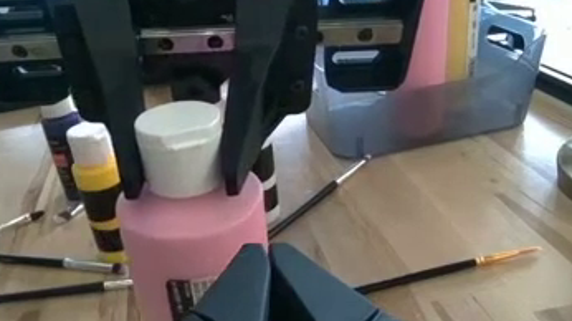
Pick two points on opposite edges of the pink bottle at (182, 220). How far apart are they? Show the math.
Real size ≈ 4.4 cm
Edges: (123, 234), (263, 202)
Apparent size = √((263 − 123)² + (234 − 202)²) = 144 px
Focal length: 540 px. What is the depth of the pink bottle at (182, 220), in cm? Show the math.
Depth = focal length × real size ÷ apparent size = 540 × 4.4 ÷ 144 = 16.5 cm
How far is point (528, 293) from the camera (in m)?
0.30
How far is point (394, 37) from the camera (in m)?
0.22
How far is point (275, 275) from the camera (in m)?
0.09
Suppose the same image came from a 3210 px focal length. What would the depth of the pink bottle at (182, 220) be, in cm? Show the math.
Depth = focal length × real size ÷ apparent size = 3210 × 4.4 ÷ 144 = 98.1 cm
